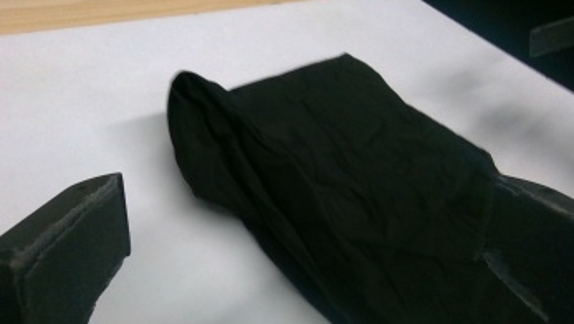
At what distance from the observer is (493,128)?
14.14 inches

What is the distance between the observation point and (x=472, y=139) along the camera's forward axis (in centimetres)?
33.4

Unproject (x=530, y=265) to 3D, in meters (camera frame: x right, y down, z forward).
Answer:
(0.051, 0.022, 0.077)

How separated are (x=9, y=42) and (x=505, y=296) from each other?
1.205 ft

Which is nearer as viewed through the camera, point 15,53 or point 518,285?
point 518,285

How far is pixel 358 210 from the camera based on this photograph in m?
0.228

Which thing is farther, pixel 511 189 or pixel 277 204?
pixel 277 204

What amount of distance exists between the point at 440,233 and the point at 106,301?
0.641ft

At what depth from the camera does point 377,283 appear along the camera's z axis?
19.3 centimetres

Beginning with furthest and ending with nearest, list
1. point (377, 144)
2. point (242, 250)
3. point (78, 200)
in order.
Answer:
point (377, 144) → point (242, 250) → point (78, 200)

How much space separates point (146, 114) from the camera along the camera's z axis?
23.8 cm

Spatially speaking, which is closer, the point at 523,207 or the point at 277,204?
the point at 523,207

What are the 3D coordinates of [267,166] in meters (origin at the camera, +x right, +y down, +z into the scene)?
(-0.011, 0.002, 0.193)

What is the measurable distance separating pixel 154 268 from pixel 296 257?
0.071 m

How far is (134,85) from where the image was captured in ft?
0.837

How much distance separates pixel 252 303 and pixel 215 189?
0.200ft

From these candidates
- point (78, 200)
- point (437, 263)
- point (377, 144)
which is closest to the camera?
point (78, 200)

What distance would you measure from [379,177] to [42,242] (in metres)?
0.222

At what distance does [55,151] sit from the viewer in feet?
0.650

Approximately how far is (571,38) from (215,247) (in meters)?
0.352

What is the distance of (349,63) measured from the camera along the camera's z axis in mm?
338

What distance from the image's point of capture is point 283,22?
39.2cm

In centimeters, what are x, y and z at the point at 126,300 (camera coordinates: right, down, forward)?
(-7.2, 6.2, 15.7)
